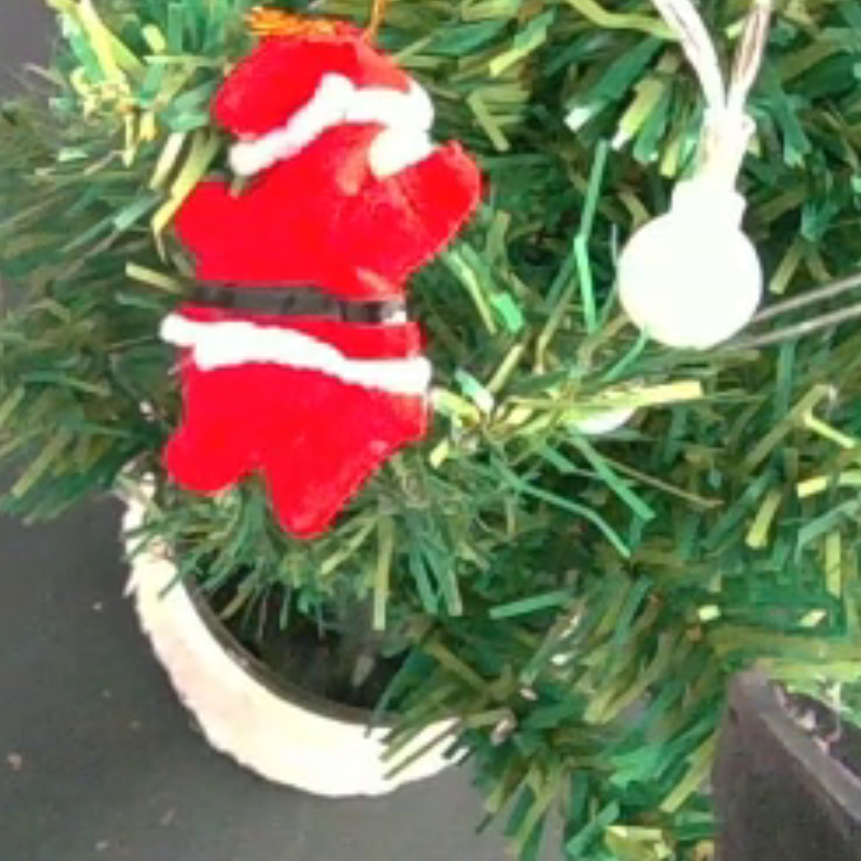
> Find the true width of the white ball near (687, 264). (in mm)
Around 15 millimetres across.
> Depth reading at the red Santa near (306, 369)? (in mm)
It's about 154 millimetres away.
